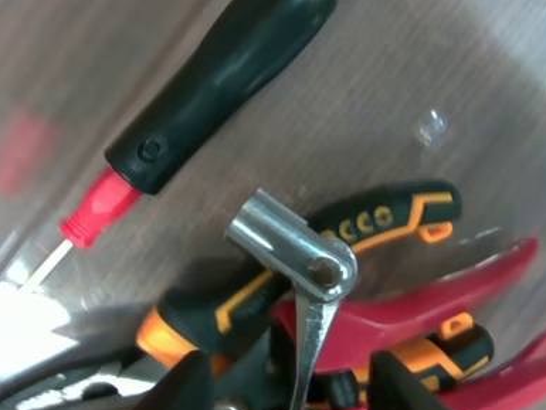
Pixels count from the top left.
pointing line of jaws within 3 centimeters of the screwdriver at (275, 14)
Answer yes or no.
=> no
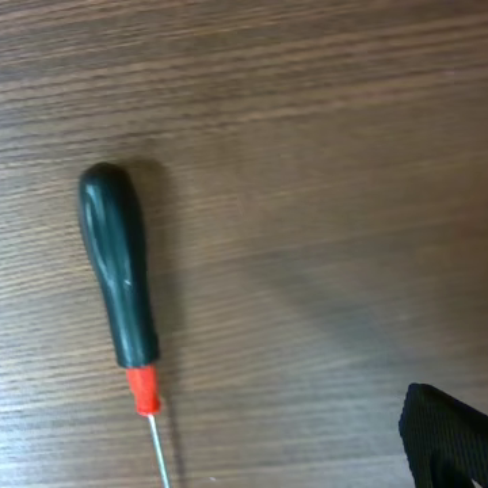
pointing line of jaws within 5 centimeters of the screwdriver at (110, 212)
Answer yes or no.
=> yes
